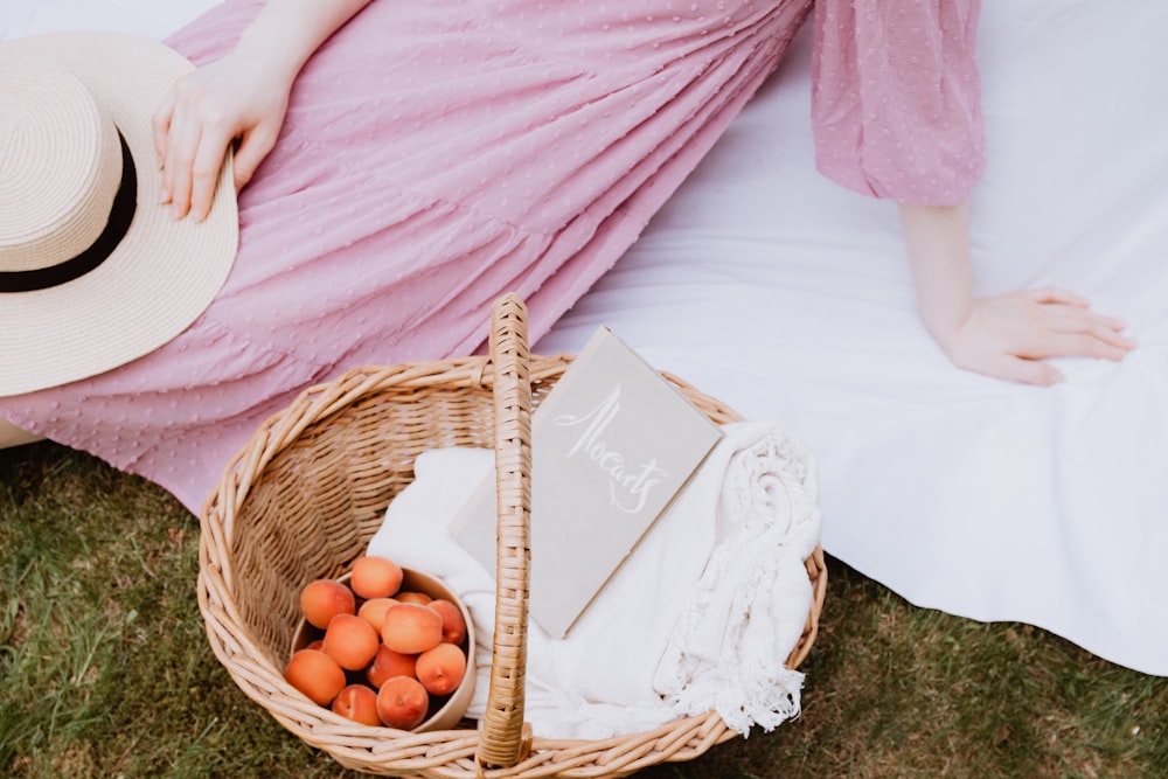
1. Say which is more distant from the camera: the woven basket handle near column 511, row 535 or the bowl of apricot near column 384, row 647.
The bowl of apricot.
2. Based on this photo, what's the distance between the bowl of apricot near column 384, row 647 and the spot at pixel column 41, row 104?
47 cm.
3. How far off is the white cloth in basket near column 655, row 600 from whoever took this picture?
104 cm.
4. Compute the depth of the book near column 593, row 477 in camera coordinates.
107 cm.
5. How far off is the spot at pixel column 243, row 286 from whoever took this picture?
110 cm.
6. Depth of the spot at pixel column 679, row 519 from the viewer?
106 cm.
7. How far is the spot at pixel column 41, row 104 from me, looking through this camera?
102 cm.
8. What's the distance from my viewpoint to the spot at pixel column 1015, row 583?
121 cm.
